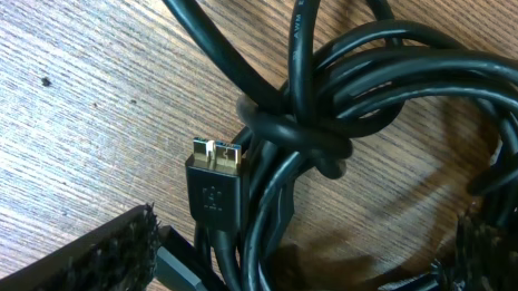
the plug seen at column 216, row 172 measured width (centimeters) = 1.5
